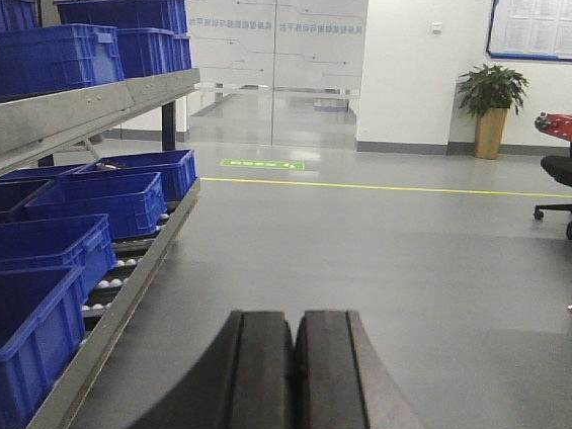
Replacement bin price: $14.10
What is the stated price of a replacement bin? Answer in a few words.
$14.10 per bin
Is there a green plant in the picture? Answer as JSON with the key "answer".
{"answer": "yes"}
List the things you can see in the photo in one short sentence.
There are blue bins, metal racking, a potted plant, part of a chair, partition panels and a dark gripper.
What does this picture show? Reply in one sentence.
It shows an indoor work area with a grey floor, rows of bins on racking along the left side, and dark gripper jaws at the bottom edge.
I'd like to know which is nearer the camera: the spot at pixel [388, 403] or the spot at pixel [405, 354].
spot at pixel [388, 403]
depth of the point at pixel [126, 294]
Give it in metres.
1.4
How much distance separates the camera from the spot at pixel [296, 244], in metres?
2.7
